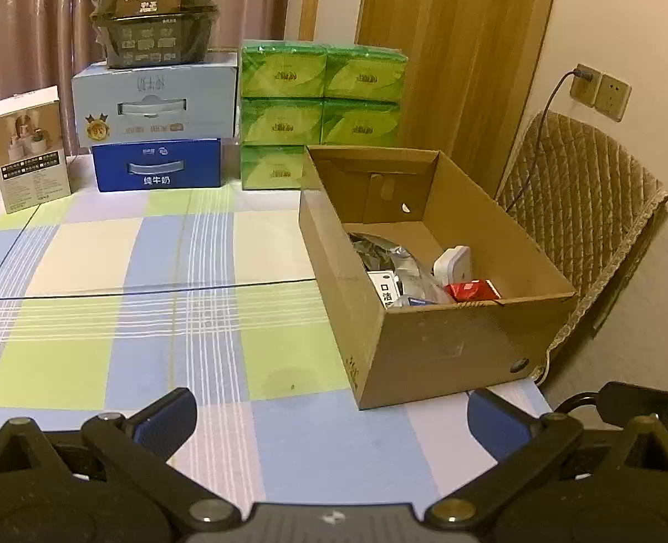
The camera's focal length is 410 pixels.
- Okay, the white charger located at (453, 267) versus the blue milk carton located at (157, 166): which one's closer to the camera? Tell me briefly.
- Going with the white charger.
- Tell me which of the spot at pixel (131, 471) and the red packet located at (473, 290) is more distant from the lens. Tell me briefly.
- The more distant is the red packet located at (473, 290).
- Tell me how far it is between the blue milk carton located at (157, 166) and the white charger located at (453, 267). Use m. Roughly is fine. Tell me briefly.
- Around 0.50 m, point to point.
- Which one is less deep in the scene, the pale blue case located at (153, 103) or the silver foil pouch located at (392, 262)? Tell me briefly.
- The silver foil pouch is the nearer one.
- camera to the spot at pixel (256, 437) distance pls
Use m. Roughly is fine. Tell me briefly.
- Somewhere near 0.35 m.
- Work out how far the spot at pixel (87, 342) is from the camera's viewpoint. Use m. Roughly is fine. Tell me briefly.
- I'd estimate 0.40 m.
